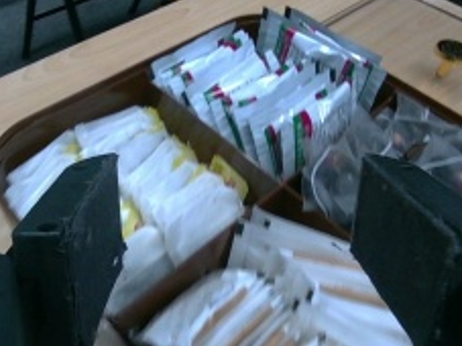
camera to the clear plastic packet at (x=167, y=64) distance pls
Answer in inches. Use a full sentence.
Along the camera's viewing axis, the clear plastic packet at (x=167, y=64) is 12.1 inches out.
